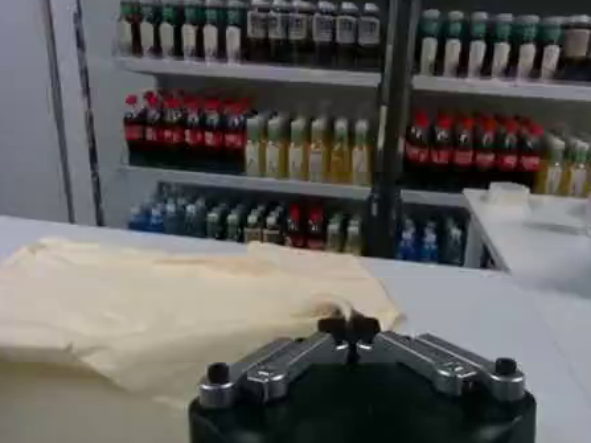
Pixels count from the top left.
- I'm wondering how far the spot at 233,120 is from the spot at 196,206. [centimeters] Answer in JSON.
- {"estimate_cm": 33.8}
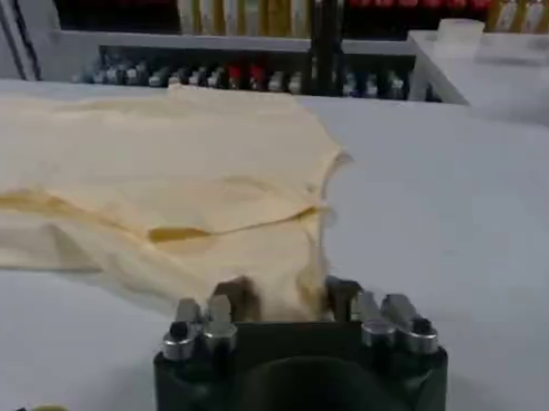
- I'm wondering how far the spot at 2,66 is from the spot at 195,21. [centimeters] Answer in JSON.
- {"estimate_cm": 144.8}
